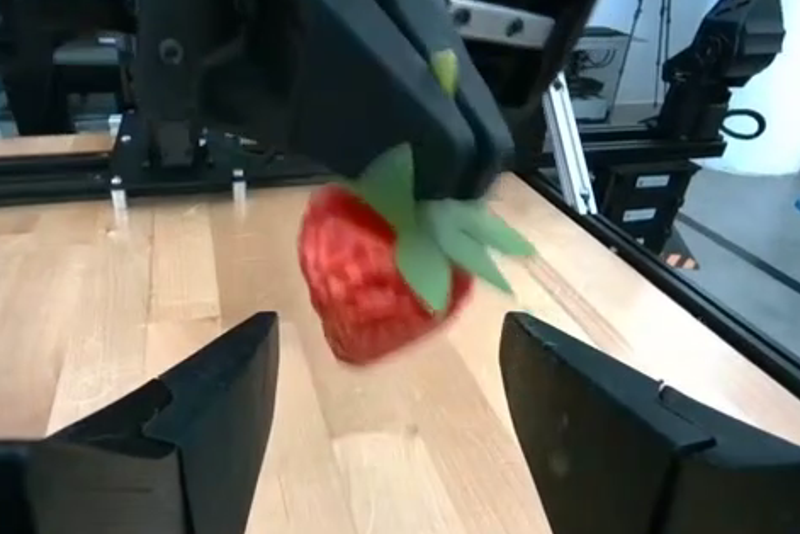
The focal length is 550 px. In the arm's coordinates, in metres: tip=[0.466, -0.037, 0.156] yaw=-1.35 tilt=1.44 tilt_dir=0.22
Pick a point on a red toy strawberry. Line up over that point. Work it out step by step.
Red toy strawberry: at (369, 283)
Going straight down, the gripper lands at: (394, 336)
Error right in the image: about -0.007 m
Error up in the image: about -0.016 m (measured in the arm's xy plane; from this camera angle, the point appears above the landing spot)
Image right, in the arm's axes = (cos(yaw), sin(yaw)) = (cos(-1.35), sin(-1.35)) = (0.219, -0.976)
Image up, in the arm's axes = (-sin(yaw), cos(yaw)) = (0.976, 0.219)
Move = error right * image right + error up * image up = -0.007 * (0.219, -0.976) + (-0.016) * (0.976, 0.219) = (-0.017, 0.003) m
Target = tip + move = (0.466, -0.037) + (-0.017, 0.003) = (0.449, -0.034) m
Distance to move = sqrt((-0.017)^2 + 0.003^2) = 0.017 m
Lined up already (within 0.02 m)? 0.017 < 0.02, so yes
